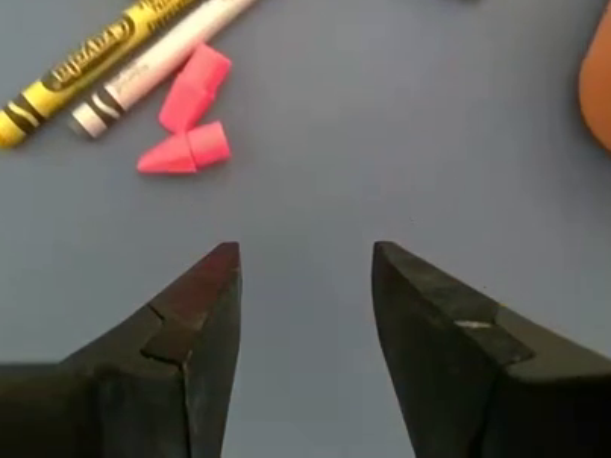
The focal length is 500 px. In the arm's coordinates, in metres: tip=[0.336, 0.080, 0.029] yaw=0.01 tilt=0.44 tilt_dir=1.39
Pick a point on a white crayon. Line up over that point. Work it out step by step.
White crayon: pixel (94, 116)
Going straight down, the gripper lands at: (292, 258)
Error right in the picture ≈ -0.055 m
Error up in the picture ≈ 0.039 m
Picture right, in the arm's axes = (cos(yaw), sin(yaw)) = (cos(0.01), sin(0.01)) = (1.000, 0.010)
Picture up, in the arm's axes = (-sin(yaw), cos(yaw)) = (-0.010, 1.000)
Move = error right × picture right + error up × picture up = -0.055 × (1.000, 0.010) + 0.039 × (-0.010, 1.000) = (-0.055, 0.038) m
New position = tip + move = (0.336, 0.080) + (-0.055, 0.038) = (0.281, 0.118) m
Distance to move = √((-0.055)² + 0.038²) = 0.067 m
Lined up before moving (within 0.02 m)? 0.067 ≥ 0.02, so no
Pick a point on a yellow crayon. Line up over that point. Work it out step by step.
Yellow crayon: pixel (25, 114)
Going straight down, the gripper lands at: (292, 258)
Error right in the picture ≈ -0.072 m
Error up in the picture ≈ 0.038 m
Picture right, in the arm's axes = (cos(yaw), sin(yaw)) = (cos(0.01), sin(0.01)) = (1.000, 0.010)
Picture up, in the arm's axes = (-sin(yaw), cos(yaw)) = (-0.010, 1.000)
Move = error right × picture right + error up × picture up = -0.072 × (1.000, 0.010) + 0.038 × (-0.010, 1.000) = (-0.072, 0.037) m
New position = tip + move = (0.336, 0.080) + (-0.072, 0.037) = (0.264, 0.117) m
Distance to move = √((-0.072)² + 0.037²) = 0.081 m
Lined up before moving (within 0.02 m)? 0.081 ≥ 0.02, so no
